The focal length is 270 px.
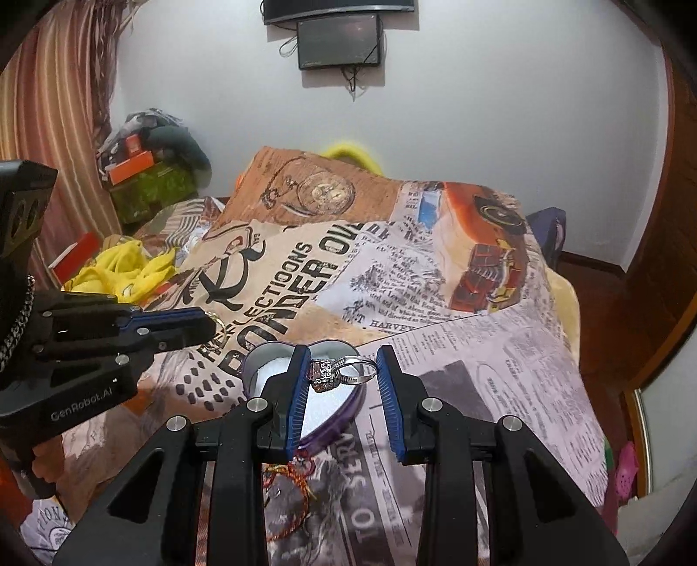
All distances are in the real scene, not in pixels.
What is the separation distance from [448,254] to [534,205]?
1.227 metres

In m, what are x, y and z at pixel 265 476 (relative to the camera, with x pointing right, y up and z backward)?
(-0.055, -0.139, -0.158)

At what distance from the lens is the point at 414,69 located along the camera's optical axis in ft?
2.971

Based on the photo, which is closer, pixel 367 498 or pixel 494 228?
pixel 367 498

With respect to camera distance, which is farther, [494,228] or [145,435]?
[494,228]

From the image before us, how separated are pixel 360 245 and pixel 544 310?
0.289m

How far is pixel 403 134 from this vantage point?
3.747ft

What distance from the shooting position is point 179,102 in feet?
3.842

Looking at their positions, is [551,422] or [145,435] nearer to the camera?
[145,435]

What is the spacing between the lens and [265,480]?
0.509 feet

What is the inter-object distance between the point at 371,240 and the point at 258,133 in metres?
1.304

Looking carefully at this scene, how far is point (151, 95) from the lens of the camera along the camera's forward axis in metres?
1.119

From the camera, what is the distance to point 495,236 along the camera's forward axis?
0.490m

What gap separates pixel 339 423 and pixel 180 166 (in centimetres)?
173.6

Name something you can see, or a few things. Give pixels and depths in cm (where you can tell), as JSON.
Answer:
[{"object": "silver ring", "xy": [343, 370]}, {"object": "bed", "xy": [500, 348], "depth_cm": 23.7}, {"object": "heart box", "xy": [265, 361], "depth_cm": 22.8}]

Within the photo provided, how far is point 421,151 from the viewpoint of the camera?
1174 millimetres

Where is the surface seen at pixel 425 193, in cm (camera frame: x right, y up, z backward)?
(22.8, 25.1, -66.6)

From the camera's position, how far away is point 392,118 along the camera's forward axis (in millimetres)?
1103
